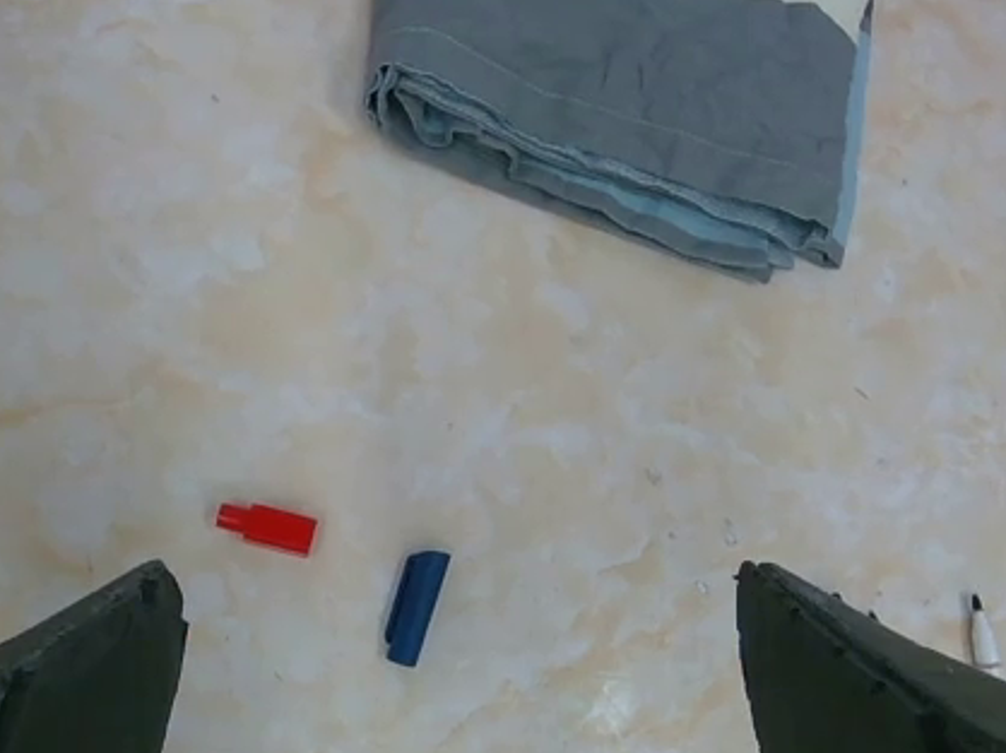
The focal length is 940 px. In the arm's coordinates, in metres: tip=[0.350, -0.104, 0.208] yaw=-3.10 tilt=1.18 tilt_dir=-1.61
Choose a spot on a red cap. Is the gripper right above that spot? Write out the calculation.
Red cap: pixel (268, 528)
Going straight down, the gripper lands at: (364, 684)
Error right in the image ≈ -0.036 m
Error up in the image ≈ 0.051 m
Image right, in the arm's axes = (cos(yaw), sin(yaw)) = (cos(-3.10), sin(-3.10)) = (-0.999, -0.042)
Image up, in the arm's axes = (-sin(yaw), cos(yaw)) = (0.042, -0.999)
Move = error right × image right + error up × image up = -0.036 × (-0.999, -0.042) + 0.051 × (0.042, -0.999) = (0.038, -0.049) m
Goal = tip + move = (0.350, -0.104) + (0.038, -0.049) = (0.388, -0.153) m
Distance to move = √(0.038² + (-0.049)²) = 0.062 m
Lined up (within 0.02 m)? 0.062 ≥ 0.02, so no
